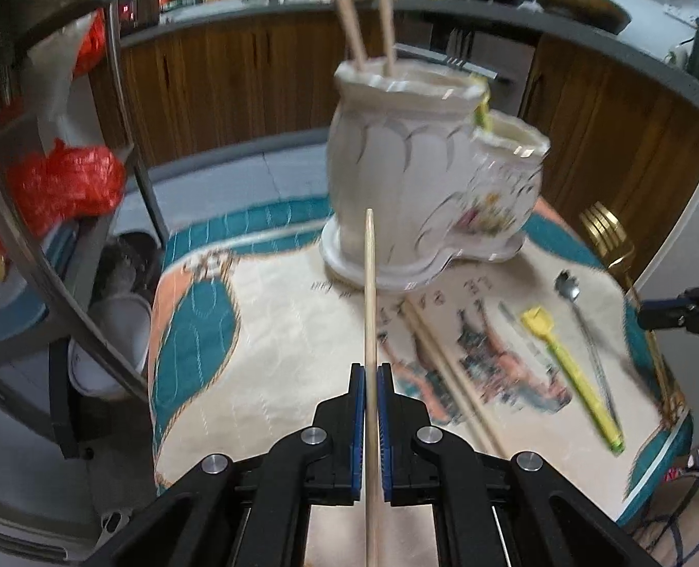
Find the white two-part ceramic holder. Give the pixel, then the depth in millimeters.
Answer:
(403,177), 157 millimeters

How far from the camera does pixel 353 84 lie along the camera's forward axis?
0.446 ft

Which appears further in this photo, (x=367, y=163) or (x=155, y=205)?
(x=155, y=205)

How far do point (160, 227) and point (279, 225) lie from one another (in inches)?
28.67

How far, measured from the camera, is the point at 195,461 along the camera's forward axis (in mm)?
146

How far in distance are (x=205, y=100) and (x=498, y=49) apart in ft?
4.002

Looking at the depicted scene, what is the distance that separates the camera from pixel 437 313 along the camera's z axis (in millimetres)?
227

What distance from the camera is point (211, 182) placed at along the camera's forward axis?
133.2 centimetres

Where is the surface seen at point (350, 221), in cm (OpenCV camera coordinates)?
(0.0, -3.9, 19.8)

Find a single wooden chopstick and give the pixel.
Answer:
(370, 290)

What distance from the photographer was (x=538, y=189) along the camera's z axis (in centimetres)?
20.3

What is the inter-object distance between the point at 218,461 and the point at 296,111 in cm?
162.5

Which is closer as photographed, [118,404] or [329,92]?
[118,404]

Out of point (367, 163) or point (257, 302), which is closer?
point (367, 163)

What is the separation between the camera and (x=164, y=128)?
1.169 meters

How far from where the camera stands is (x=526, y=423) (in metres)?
0.166

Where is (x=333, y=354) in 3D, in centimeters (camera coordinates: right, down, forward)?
(-1.1, 4.6, 20.1)

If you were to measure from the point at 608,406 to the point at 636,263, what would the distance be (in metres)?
0.415

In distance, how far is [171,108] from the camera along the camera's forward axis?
1.114 meters
